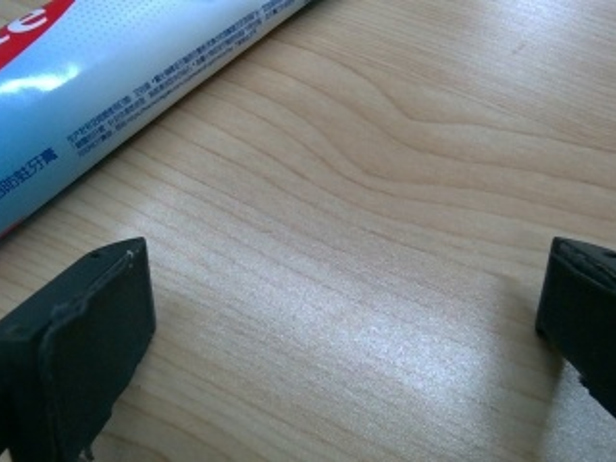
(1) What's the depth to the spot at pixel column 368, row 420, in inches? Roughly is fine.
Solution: Estimated at 4 inches.
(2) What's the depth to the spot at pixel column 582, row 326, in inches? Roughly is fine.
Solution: Estimated at 3 inches.
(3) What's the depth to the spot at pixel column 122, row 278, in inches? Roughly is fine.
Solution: Estimated at 3 inches.
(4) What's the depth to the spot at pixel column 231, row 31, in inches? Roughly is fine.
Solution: Estimated at 5 inches.
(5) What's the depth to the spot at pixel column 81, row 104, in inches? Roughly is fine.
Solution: Estimated at 4 inches.
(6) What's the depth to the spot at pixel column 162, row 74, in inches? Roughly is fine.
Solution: Estimated at 4 inches.
